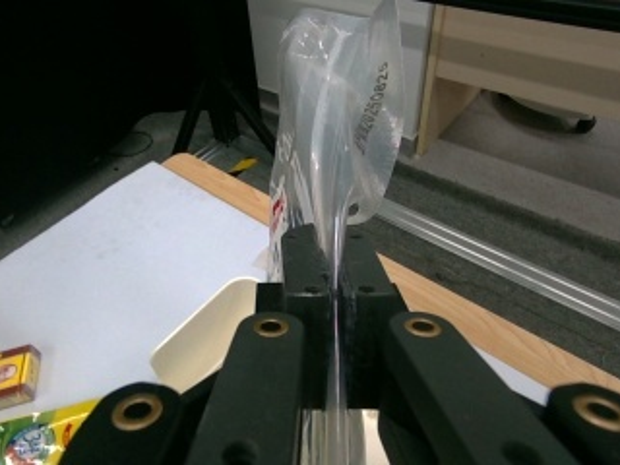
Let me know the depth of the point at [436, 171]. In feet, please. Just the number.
5.1
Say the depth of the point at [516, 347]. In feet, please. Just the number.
1.5
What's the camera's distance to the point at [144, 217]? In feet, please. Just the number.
2.0
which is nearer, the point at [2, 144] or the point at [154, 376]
point at [154, 376]
